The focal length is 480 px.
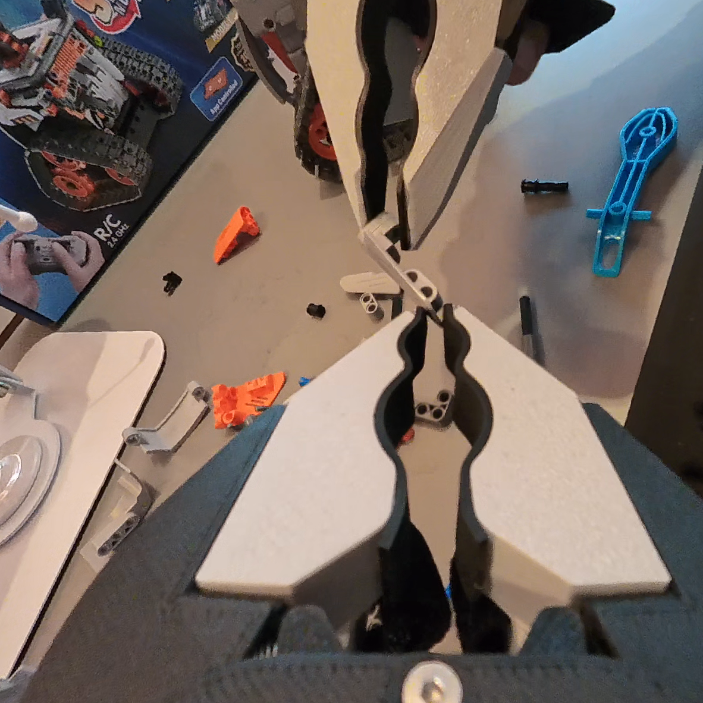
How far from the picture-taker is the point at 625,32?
10.49 inches

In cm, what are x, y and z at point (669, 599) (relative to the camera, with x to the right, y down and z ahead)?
(4.1, 3.2, 5.5)

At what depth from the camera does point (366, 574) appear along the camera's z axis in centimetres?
6.9

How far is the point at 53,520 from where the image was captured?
313 millimetres

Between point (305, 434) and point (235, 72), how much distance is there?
478mm

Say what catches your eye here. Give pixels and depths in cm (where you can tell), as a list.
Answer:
- robot kit box [20, 38]: 37.7 cm
- tracked vehicle [316, 131]
- grey table [248, 298]: 32.9 cm

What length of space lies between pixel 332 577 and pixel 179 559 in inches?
0.85

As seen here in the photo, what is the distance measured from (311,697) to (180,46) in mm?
502

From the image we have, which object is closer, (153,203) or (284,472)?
(284,472)

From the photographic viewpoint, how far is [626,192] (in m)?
0.20

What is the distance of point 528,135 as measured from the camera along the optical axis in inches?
10.53

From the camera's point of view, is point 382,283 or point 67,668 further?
point 382,283

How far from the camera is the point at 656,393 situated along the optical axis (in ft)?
0.49

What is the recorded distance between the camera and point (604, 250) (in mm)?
206

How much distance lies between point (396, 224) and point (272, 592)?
0.12 metres

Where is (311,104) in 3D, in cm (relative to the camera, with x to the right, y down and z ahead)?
(-2.0, -14.9, 30.1)

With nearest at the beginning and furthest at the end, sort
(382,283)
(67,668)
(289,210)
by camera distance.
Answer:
1. (67,668)
2. (382,283)
3. (289,210)

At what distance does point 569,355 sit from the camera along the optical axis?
0.19 meters
